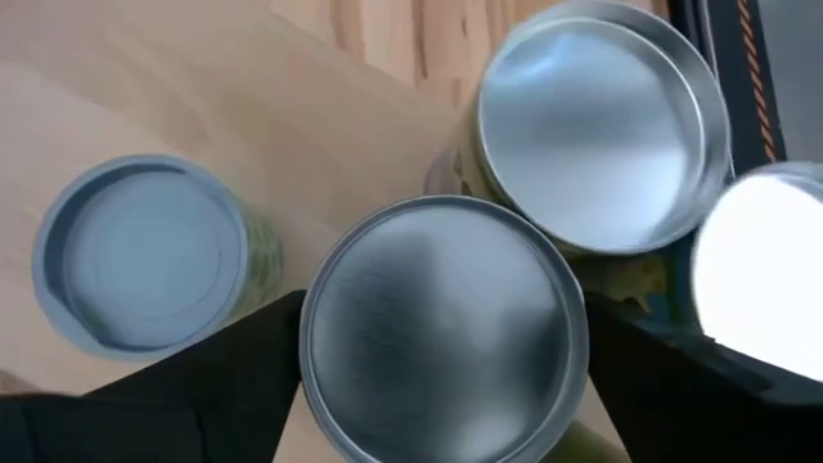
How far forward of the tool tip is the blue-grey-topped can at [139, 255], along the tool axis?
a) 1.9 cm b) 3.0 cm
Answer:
b)
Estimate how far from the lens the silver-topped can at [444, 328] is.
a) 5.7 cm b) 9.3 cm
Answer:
b)
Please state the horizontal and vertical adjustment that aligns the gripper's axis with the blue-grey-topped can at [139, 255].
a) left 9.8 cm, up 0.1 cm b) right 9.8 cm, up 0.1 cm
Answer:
a)
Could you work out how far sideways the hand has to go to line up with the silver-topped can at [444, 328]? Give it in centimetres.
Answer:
left 0.2 cm
